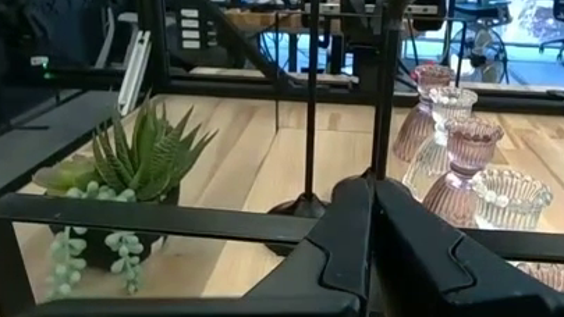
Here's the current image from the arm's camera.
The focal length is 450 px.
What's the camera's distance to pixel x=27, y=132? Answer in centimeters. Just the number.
281.4
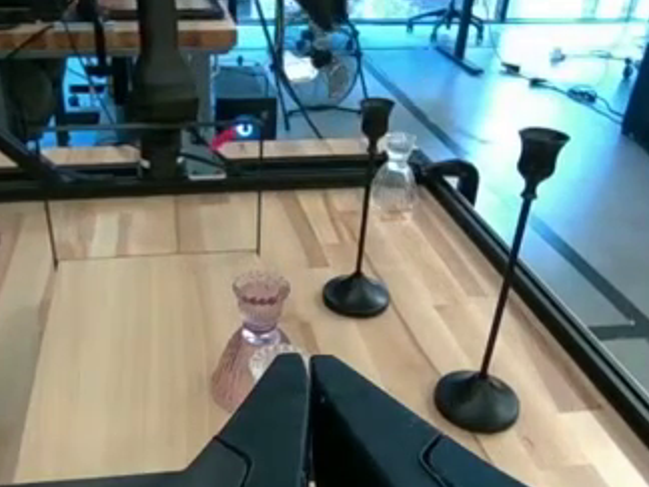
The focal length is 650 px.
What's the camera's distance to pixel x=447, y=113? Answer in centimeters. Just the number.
386.2
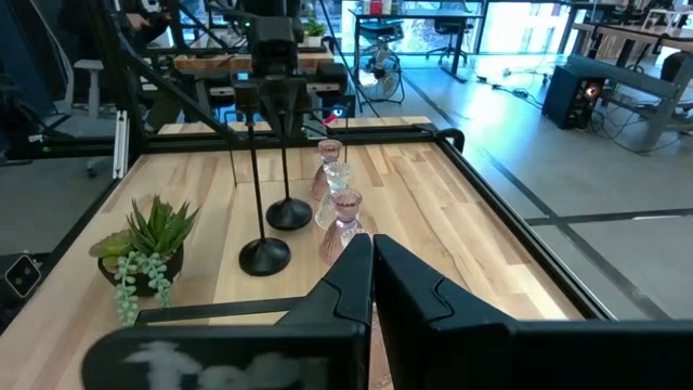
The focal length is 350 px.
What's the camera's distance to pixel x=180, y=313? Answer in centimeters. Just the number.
44.4
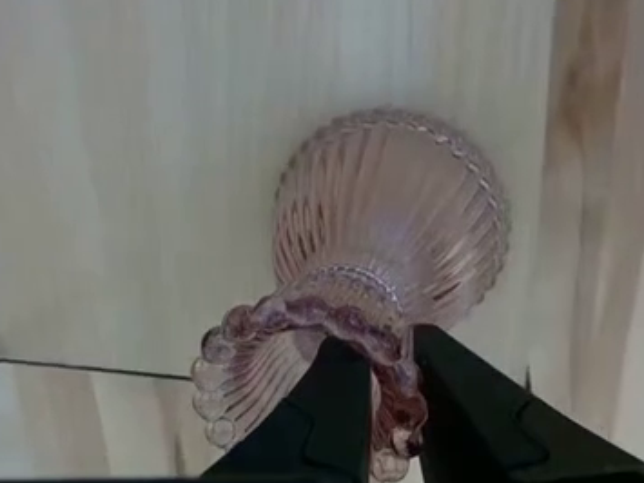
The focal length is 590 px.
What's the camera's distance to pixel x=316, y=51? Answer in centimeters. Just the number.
17.3
